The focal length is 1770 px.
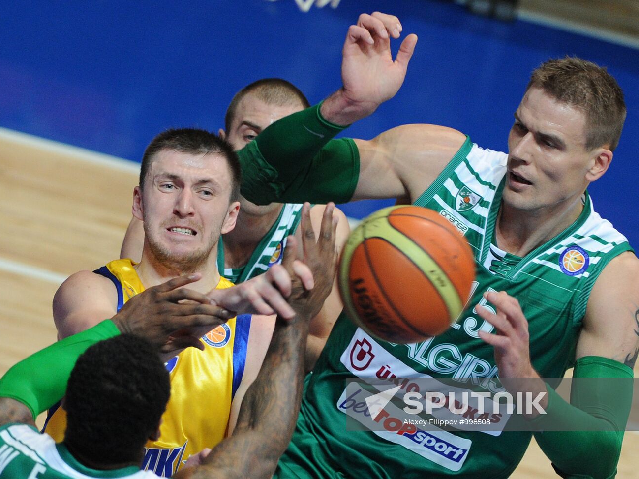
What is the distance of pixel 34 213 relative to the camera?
1382 cm

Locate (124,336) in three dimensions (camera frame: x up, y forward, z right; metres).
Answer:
(-0.26, 4.74, -0.52)

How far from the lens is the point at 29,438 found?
469 cm

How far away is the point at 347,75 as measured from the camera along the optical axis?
22.0 ft

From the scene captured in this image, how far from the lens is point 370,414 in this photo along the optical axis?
23.2 ft

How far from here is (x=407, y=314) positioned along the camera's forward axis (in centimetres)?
569

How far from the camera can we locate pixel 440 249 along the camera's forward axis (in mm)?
5816

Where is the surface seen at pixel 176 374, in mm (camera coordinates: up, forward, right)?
(-508, 6622, -536)

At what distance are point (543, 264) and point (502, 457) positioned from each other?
81 cm

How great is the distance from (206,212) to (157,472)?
105cm

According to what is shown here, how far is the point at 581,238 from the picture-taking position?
688 cm

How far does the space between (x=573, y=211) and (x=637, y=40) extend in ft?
65.2

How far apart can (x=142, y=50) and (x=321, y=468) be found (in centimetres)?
1351

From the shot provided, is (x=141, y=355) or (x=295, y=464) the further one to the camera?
(x=295, y=464)

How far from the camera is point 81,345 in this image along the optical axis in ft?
17.9

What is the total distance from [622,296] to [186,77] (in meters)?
12.9

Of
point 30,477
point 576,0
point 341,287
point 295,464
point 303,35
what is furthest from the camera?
point 576,0

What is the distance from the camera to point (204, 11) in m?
22.9

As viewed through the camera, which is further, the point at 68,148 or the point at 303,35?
the point at 303,35

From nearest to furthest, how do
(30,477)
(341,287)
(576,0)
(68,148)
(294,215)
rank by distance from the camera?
(30,477) < (341,287) < (294,215) < (68,148) < (576,0)

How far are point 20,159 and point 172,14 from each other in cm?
745

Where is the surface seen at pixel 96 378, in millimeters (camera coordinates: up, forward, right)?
(-353, 4493, -567)

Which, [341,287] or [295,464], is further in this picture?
[295,464]
